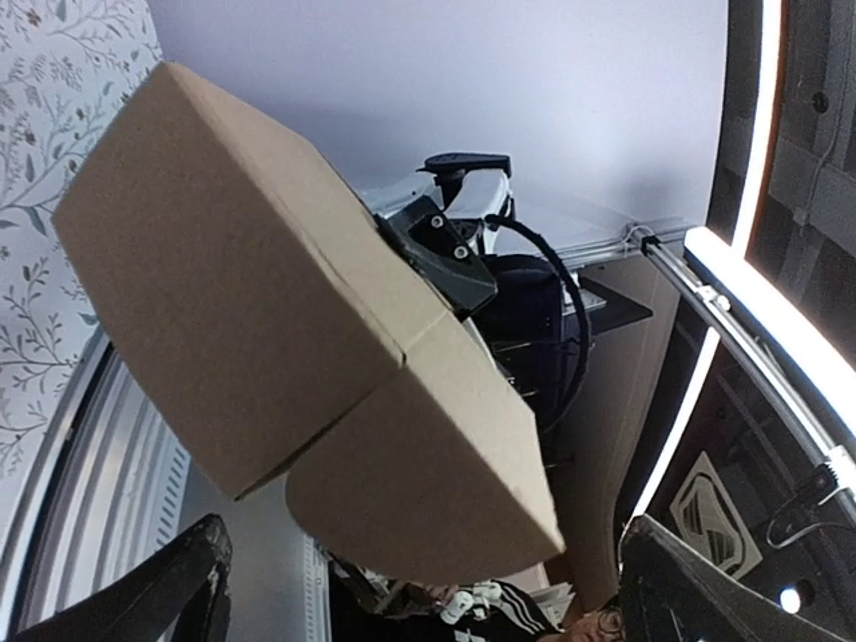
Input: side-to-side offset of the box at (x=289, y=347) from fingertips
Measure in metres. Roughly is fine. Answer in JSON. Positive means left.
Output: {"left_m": 0.03}
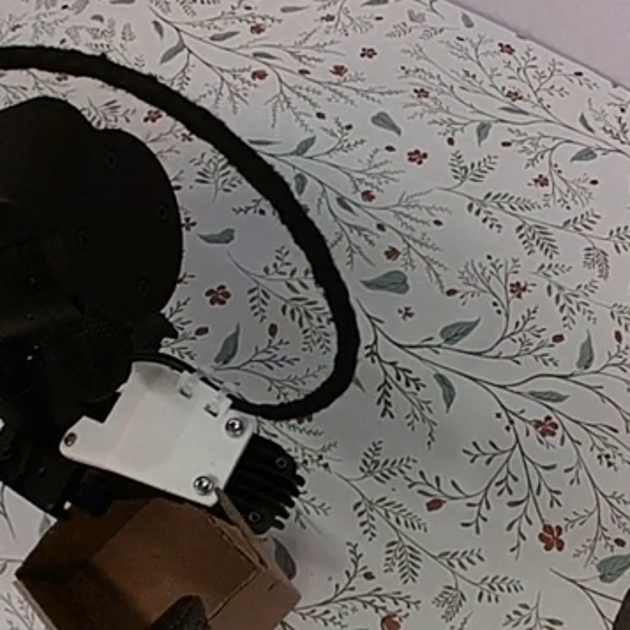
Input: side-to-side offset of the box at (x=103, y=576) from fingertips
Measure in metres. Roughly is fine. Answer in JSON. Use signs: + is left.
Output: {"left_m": 0.18}
